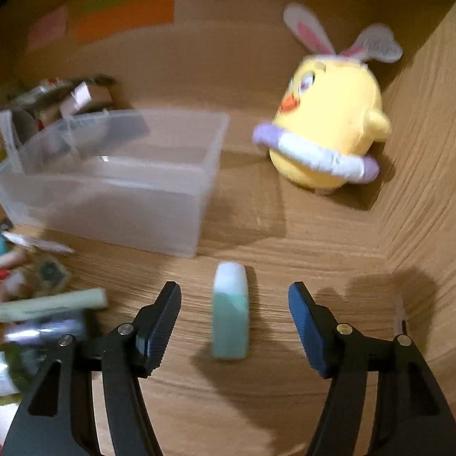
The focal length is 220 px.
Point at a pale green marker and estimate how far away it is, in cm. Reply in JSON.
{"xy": [230, 296], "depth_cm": 13.5}
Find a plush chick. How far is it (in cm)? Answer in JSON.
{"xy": [331, 103], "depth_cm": 17.2}
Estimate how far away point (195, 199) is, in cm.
12.9
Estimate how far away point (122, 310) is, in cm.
13.6
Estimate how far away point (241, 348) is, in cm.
12.1
